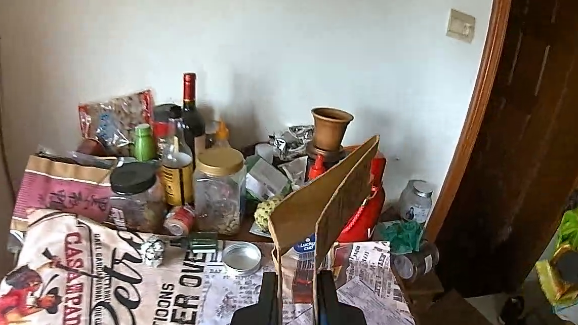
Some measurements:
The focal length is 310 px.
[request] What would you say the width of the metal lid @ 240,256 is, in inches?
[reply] Roughly 2.9 in.
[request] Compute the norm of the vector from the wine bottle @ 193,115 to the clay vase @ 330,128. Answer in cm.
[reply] It's about 28.3 cm.
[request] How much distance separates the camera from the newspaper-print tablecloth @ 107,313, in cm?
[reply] Estimated at 40.9 cm.
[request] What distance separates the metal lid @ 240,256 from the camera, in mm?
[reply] I'd say 558 mm.
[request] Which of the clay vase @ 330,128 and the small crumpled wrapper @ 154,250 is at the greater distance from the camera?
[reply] It would be the clay vase.
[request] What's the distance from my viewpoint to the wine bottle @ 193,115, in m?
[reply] It's 0.604 m away.
